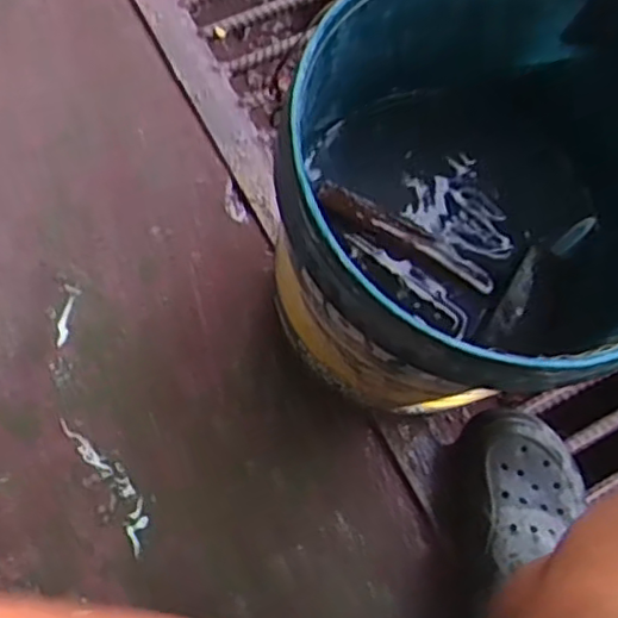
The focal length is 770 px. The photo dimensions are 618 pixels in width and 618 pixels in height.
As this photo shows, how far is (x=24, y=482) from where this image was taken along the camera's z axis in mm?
734

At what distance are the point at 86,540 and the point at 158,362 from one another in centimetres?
18.4

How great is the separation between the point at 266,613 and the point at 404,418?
22.6 centimetres

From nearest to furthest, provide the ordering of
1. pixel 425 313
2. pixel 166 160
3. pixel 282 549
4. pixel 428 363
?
pixel 428 363 < pixel 425 313 < pixel 282 549 < pixel 166 160

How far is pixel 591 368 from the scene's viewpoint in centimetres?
47.2

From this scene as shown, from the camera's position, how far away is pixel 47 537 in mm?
720

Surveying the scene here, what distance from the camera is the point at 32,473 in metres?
0.74

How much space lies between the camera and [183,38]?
2.891 feet

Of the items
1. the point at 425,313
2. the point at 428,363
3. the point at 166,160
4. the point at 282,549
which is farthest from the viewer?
the point at 166,160

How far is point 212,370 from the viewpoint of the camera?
2.547ft

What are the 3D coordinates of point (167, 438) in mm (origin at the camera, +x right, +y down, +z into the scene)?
(-142, 130, 763)

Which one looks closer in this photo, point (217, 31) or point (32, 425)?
point (32, 425)

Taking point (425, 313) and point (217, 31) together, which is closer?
point (425, 313)

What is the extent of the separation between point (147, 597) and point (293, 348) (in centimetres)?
27.1

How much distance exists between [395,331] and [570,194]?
0.34 meters

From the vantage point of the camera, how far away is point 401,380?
59.8cm

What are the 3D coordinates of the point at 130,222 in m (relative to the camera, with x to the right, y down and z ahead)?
(-0.192, -0.094, 0.815)

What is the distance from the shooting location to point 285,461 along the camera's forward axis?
0.76 m

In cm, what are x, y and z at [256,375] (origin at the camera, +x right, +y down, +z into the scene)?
(-5.4, 6.7, 77.7)

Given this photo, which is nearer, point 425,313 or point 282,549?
point 425,313

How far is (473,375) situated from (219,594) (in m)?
0.38

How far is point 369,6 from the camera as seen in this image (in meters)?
0.56

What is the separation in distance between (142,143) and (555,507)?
0.56 m
